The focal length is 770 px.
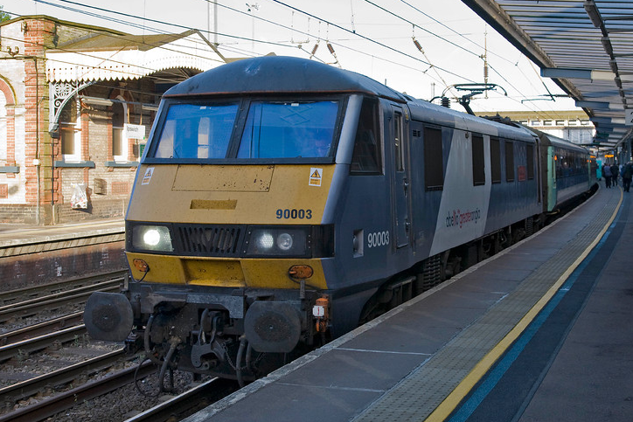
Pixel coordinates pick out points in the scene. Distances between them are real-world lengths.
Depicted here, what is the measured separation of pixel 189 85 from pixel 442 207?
407cm

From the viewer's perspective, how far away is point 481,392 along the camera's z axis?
19.2ft

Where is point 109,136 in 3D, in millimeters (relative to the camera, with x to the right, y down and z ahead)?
(-7192, -2587, 26858)

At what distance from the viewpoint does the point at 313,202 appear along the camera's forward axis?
6.87 meters

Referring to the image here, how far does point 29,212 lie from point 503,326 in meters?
19.3

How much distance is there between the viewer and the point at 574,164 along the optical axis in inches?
1280

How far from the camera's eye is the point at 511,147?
16.1 metres

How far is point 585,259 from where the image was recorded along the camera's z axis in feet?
46.3

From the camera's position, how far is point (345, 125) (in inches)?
289

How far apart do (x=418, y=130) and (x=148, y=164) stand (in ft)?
11.1

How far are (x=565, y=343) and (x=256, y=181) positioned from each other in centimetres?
335

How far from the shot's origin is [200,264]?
23.3 ft

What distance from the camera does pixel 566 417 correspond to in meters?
5.27

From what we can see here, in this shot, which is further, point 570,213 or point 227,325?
point 570,213

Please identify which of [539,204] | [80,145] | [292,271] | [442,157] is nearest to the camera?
[292,271]

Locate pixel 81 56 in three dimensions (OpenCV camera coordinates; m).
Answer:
(-7.26, -4.79, 23.86)

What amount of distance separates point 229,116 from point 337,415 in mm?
3370

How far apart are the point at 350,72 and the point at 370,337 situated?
107 inches

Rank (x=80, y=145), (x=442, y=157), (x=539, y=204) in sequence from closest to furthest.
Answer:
(x=442, y=157) → (x=539, y=204) → (x=80, y=145)

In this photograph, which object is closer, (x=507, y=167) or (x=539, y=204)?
(x=507, y=167)

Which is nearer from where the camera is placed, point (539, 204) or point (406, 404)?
point (406, 404)

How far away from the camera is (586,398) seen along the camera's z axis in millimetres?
5680

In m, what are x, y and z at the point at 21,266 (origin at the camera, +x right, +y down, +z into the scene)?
(-6.61, 1.25, 17.33)
